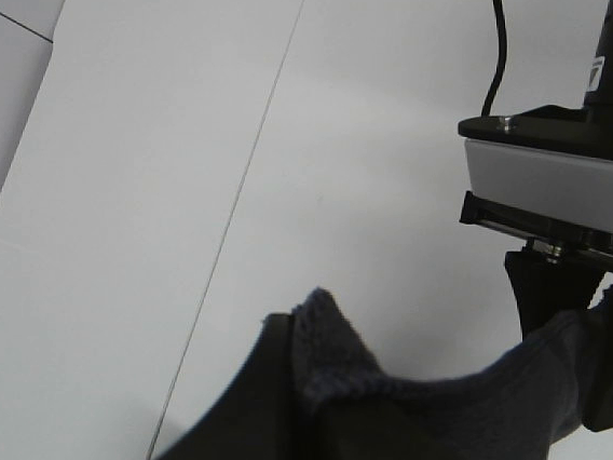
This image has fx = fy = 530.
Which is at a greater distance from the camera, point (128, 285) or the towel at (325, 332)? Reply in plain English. Farther: point (128, 285)
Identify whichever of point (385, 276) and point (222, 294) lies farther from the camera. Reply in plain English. The farther one is point (222, 294).
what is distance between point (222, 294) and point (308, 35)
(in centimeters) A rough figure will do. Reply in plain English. Straight line: 36 cm.
